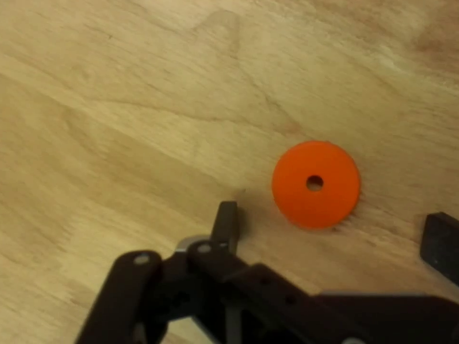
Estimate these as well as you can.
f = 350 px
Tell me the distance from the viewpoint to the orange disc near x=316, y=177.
150 mm
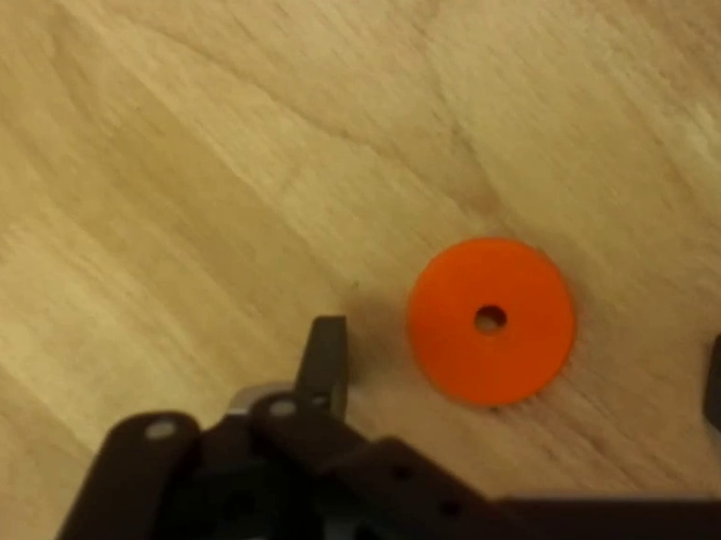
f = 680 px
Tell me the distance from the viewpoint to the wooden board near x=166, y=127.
161 mm
